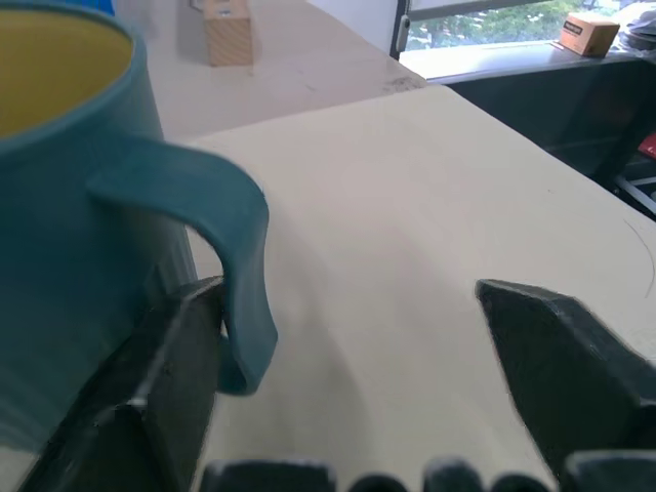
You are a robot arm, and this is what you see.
Which one's further back, the glossy teal ceramic mug @ (91, 206) or point (338, 323)?
Answer: point (338, 323)
Which has the lower depth value, point (540, 434) or point (337, 200)?
Answer: point (540, 434)
Tell me how far into the scene point (121, 80) sits, measured from the camera. I need it in mm.
Answer: 69
